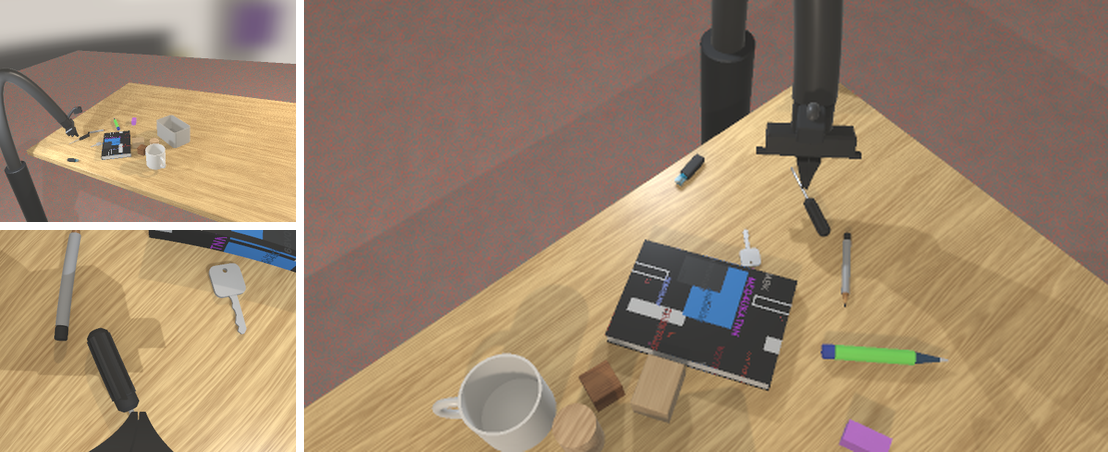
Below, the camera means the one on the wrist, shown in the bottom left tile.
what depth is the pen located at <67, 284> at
174mm

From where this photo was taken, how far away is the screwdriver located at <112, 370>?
157mm

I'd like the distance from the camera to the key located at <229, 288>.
174mm

